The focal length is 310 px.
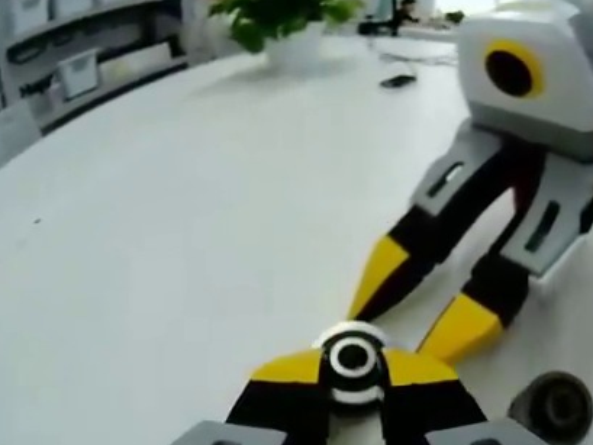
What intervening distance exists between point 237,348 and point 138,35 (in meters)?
2.858

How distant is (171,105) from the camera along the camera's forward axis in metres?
0.597

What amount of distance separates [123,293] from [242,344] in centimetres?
10.1

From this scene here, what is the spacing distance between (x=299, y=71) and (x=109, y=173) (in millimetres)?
520

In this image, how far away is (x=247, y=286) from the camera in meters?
0.187

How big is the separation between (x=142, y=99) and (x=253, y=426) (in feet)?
2.825

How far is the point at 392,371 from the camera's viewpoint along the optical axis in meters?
0.090

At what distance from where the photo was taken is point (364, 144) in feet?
1.074

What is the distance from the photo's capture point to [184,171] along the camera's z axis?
0.322 metres

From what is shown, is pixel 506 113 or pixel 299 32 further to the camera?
pixel 299 32

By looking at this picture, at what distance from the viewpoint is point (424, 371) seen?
0.085 metres

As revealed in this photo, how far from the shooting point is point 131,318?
0.174 metres

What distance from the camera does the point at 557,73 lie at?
0.246 feet

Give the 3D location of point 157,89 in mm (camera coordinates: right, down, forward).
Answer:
(-437, -389, 809)

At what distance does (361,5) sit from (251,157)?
1.667 ft

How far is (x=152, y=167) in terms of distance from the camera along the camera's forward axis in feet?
1.136

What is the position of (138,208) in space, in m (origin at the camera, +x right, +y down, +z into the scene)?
(-0.157, -0.012, 0.277)

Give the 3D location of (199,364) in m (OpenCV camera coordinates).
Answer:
(-0.054, 0.075, 0.147)

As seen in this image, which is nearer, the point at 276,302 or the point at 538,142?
the point at 538,142

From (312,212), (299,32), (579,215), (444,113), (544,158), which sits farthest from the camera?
(299,32)

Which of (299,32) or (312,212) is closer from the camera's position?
(312,212)

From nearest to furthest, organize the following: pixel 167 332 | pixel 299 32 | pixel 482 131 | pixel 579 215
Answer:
pixel 579 215 < pixel 482 131 < pixel 167 332 < pixel 299 32

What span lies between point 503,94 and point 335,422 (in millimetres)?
164
